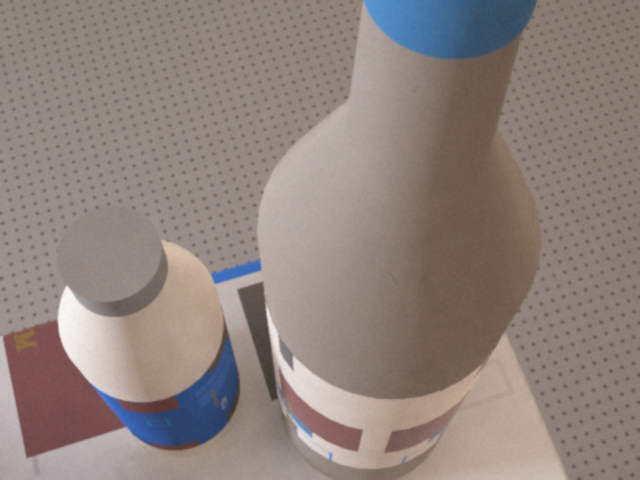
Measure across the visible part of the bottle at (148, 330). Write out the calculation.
Physical size ≈ 5.3 cm
Opposite edges: (88, 380), (212, 278)
Size in pixels = √((212 - 88)² + (380 - 278)²) = 161 px
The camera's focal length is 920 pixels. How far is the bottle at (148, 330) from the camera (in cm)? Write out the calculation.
Depth = focal length × physical size / size in pixels = 920 × 5.3 / 161 = 30.3 cm
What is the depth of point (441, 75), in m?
0.157
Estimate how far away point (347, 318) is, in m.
0.225
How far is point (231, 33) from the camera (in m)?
1.624
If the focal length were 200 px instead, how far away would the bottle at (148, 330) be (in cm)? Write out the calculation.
Depth = focal length × physical size / size in pixels = 200 × 5.3 / 161 = 6.6 cm
